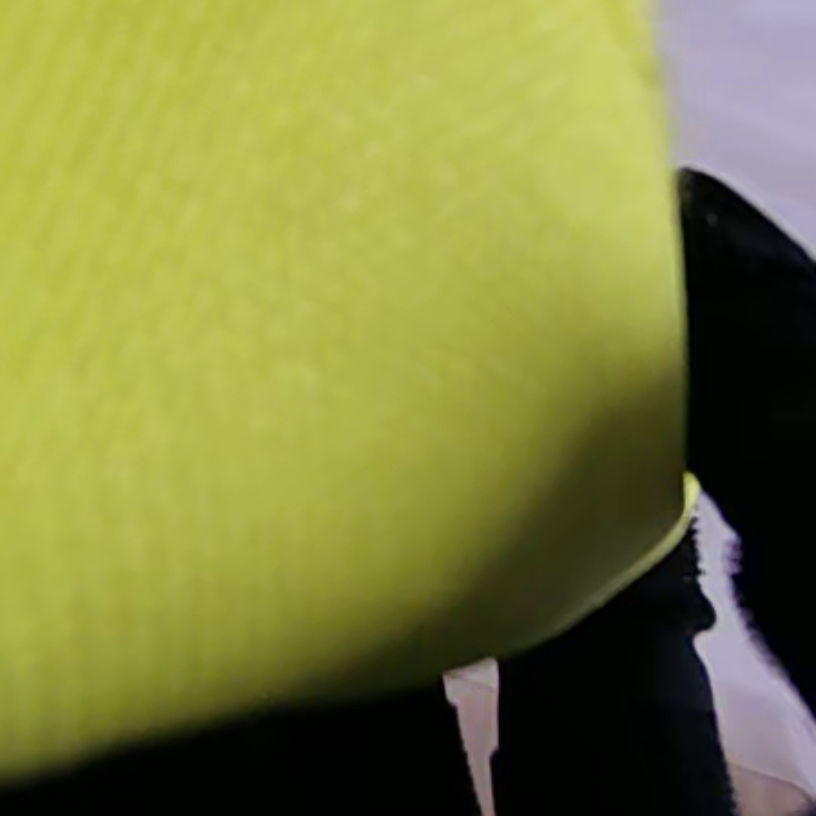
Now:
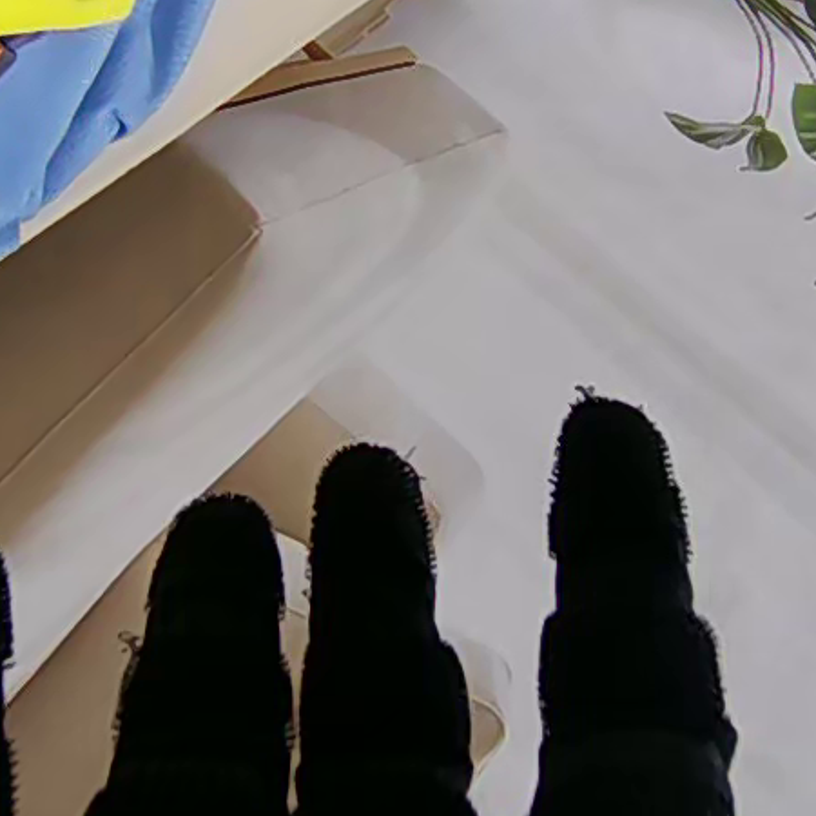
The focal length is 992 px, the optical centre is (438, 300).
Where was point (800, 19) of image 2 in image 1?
out of view
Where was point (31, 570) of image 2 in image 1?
hidden
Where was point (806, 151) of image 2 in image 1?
out of view
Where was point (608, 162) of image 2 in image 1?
[811, 58]
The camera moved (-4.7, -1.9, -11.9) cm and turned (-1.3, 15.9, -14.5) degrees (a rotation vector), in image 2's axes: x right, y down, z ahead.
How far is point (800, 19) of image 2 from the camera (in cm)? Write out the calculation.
Match in image 1: out of view, so can't triangulate
Depth ≈ 99.8 cm
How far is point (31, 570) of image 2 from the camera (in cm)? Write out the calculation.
Match in image 1: hidden, so can't triangulate
Depth ≈ 51.4 cm
